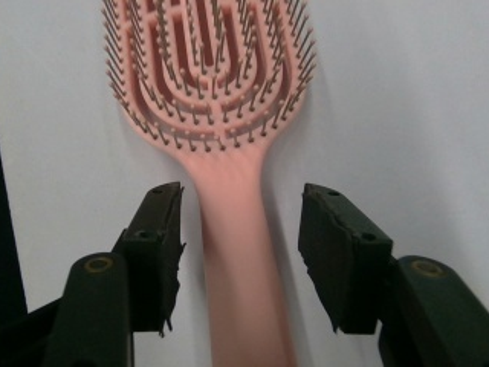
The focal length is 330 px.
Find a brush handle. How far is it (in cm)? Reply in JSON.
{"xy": [248, 315], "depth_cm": 8.7}
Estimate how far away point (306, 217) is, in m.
0.091
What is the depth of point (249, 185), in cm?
9.4
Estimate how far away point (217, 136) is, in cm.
9.5
